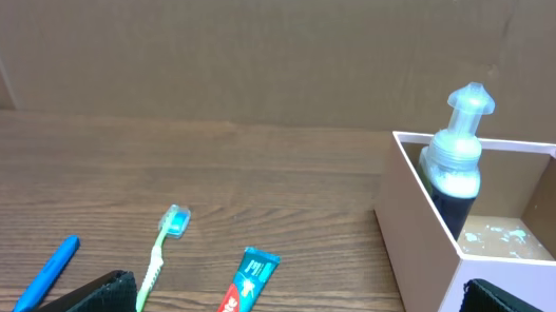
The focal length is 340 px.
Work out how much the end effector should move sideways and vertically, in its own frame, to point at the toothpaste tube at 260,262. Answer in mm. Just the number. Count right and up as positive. [-34, -142]
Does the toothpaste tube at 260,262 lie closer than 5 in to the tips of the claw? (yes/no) No.
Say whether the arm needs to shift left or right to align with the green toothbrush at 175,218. left
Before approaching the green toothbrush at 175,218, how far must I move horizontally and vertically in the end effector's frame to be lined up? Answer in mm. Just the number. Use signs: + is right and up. [-128, -131]
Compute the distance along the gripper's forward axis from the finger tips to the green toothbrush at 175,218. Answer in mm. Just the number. 229
